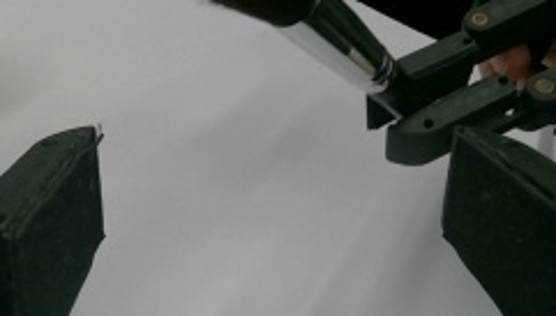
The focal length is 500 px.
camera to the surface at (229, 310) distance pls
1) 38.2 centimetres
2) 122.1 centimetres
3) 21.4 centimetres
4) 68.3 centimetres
3
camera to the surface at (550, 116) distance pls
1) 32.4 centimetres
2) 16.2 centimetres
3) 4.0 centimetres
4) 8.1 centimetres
2
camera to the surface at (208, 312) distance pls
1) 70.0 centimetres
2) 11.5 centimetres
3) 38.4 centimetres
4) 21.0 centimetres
4
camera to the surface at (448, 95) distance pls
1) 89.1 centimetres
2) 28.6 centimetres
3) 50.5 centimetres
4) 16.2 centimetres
4
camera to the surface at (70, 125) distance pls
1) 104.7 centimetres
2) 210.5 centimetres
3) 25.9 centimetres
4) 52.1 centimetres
3
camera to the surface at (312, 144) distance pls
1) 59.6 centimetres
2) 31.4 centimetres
2
